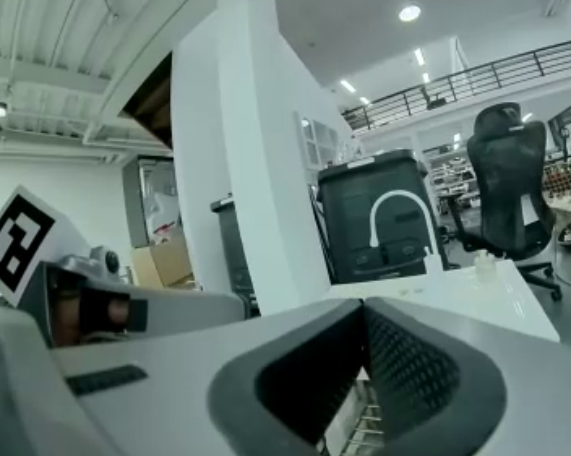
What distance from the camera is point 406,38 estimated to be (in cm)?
433.4

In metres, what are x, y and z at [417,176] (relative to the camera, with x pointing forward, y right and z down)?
(1.026, 0.619, -0.237)

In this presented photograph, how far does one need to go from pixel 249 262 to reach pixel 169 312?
2.949ft

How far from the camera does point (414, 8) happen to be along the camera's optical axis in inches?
135.07

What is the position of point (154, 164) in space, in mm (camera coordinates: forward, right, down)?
(2396, -1313, -570)

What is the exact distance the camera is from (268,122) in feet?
3.062

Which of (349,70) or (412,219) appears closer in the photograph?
(412,219)

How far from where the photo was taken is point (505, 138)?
0.808 m

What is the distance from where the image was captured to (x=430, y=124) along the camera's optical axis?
450.0 centimetres

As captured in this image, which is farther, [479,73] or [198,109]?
[479,73]

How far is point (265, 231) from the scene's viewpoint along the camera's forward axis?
3.114 feet

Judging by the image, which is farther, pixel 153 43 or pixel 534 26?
pixel 534 26

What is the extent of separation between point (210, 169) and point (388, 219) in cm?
119.8

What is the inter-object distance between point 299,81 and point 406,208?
2568 millimetres

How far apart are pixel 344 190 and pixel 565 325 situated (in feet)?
4.252

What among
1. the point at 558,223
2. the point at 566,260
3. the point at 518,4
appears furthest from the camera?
the point at 518,4

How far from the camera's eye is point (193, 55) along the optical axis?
161.0 cm

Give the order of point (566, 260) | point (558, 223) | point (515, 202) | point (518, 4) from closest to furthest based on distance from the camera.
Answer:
point (515, 202)
point (566, 260)
point (558, 223)
point (518, 4)

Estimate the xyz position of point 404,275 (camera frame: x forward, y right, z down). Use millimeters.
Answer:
(1065, 542, 239)

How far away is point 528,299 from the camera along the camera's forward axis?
1.305 ft

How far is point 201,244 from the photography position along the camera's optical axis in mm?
1669

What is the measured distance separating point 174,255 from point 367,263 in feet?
4.220

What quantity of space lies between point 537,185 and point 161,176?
301.4 centimetres
